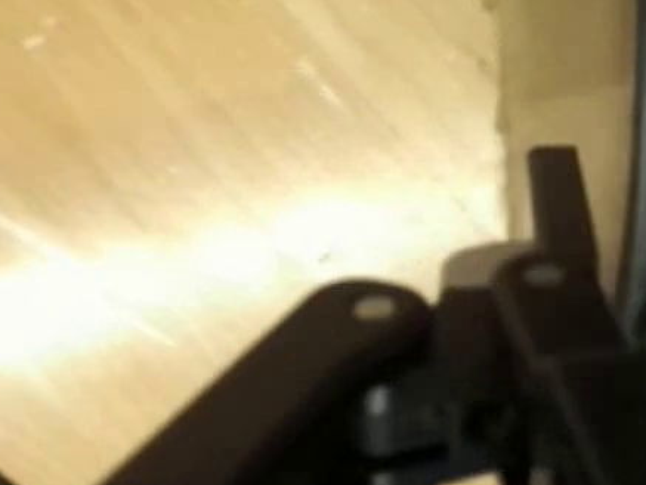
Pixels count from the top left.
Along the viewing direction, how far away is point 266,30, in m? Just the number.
0.236
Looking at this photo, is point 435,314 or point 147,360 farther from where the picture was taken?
point 147,360
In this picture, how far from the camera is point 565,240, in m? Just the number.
0.133
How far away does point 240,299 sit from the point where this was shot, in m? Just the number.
0.278
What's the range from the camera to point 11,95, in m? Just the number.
0.258
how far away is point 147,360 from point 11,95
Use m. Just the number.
0.077
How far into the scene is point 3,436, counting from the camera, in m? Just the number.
0.320
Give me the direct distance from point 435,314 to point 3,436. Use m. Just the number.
0.222
